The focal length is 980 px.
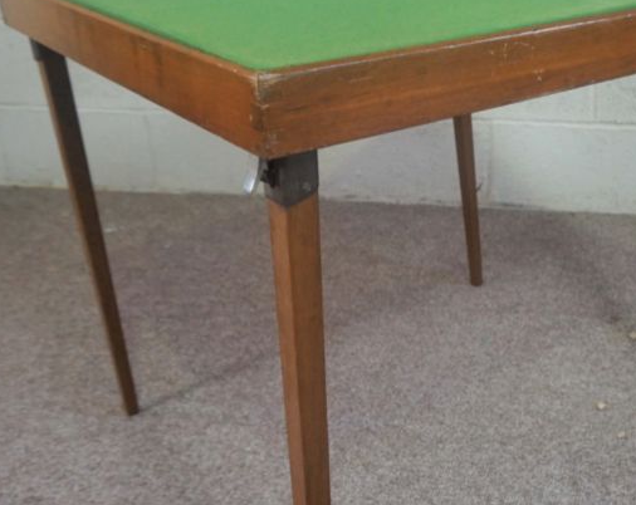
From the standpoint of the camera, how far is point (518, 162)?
1.63 meters

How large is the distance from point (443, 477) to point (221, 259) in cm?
65

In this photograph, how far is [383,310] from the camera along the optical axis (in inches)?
52.5

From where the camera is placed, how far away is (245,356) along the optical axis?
4.08ft

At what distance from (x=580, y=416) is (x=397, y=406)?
0.21 m

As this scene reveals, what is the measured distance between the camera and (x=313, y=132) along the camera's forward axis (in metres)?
0.56

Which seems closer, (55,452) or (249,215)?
(55,452)

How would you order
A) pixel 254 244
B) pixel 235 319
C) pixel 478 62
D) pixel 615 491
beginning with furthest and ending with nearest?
pixel 254 244
pixel 235 319
pixel 615 491
pixel 478 62

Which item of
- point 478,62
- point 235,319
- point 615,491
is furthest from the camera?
point 235,319

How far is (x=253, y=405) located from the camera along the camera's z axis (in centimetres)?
114

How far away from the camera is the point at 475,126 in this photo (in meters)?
1.62

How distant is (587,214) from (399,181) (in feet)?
1.09

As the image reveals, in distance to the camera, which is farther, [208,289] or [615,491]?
[208,289]

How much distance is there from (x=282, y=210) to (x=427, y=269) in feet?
2.89

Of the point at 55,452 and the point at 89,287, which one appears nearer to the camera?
the point at 55,452

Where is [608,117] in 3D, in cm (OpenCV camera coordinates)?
(47, -22, 156)

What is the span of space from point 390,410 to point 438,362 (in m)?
0.12

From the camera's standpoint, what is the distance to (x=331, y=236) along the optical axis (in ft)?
5.23

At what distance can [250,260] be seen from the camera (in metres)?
1.52

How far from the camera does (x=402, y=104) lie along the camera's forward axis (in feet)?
1.96

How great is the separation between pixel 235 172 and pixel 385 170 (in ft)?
0.91

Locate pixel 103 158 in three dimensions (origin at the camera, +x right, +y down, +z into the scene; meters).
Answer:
(-0.40, -0.17, 1.87)

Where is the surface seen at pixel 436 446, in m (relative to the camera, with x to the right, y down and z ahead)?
(0.13, 0.21, 1.03)
